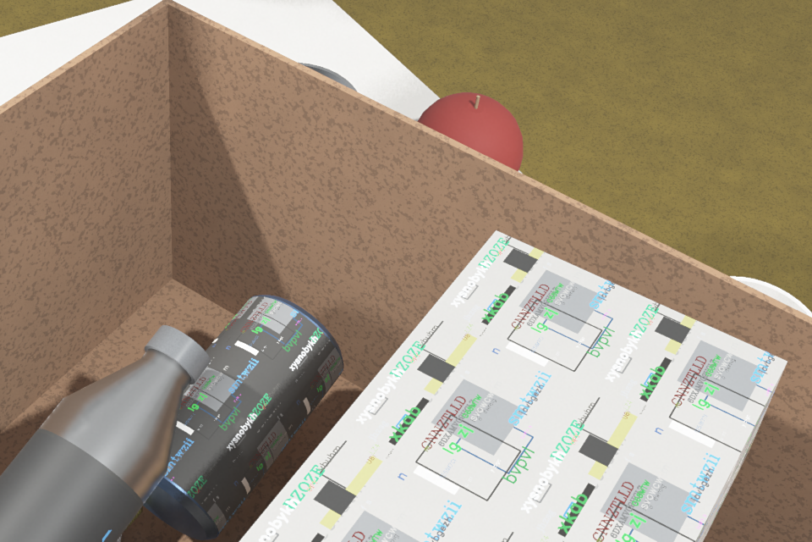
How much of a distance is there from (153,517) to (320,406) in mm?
125

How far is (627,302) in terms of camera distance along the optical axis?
0.500 m

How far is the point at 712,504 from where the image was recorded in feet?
1.419

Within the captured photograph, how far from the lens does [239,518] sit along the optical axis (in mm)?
663

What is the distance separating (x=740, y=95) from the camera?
8.272ft

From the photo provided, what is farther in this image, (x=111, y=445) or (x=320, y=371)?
(x=320, y=371)

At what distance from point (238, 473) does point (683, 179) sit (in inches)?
72.70

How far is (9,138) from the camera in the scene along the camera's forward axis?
1.843ft

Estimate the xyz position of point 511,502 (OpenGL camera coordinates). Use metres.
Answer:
(0.039, -0.085, -0.430)

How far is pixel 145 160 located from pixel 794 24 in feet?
7.823

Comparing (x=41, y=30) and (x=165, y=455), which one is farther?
(x=41, y=30)

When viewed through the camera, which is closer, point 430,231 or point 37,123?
point 37,123

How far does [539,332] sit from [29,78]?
57.3 centimetres

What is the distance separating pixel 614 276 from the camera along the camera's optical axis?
0.569 meters

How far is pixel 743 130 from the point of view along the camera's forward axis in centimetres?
243.5

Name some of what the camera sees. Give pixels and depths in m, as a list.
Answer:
- can (244, 412): 0.593 m

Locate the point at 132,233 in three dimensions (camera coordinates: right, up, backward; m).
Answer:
(-0.166, 0.023, -0.706)

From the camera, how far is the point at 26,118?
1.857ft
